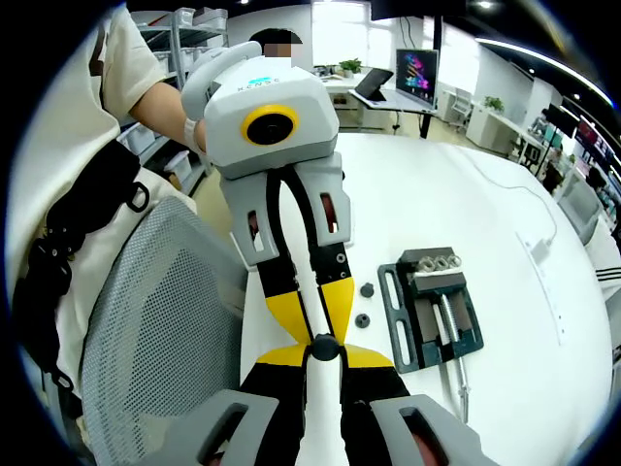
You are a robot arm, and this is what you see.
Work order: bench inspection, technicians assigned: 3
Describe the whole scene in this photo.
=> A wide-angle view shows a gripper with yellow and black parts over a white table in a bright office or lab. A dark metal fixture and a couple of small dark pieces lie on the table, and a person in light clothing is at the left beside a grey mesh chair. Desks, screens, plants and shelves of bins fill the background.
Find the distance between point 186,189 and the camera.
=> 147.0 centimetres.
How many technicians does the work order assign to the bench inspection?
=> 3 technicians
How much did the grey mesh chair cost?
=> The photo can't show what the chair cost.
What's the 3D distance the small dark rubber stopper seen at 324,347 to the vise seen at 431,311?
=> 16.7 centimetres.
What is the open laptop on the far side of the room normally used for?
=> Computer work
